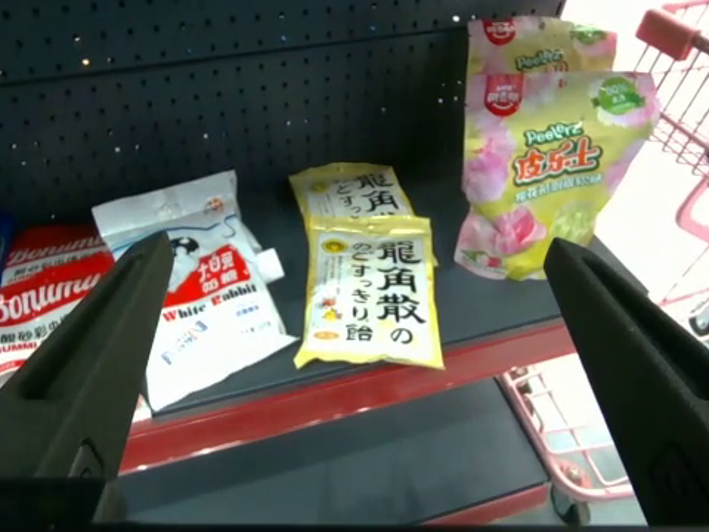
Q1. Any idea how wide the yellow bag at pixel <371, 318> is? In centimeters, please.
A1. approximately 12.2 cm

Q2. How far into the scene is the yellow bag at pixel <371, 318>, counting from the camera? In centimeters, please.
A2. approximately 45.0 cm

